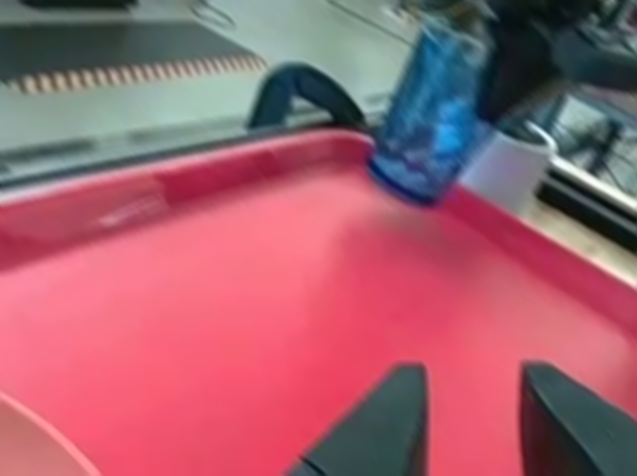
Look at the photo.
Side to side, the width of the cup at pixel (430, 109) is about 2.9 inches.
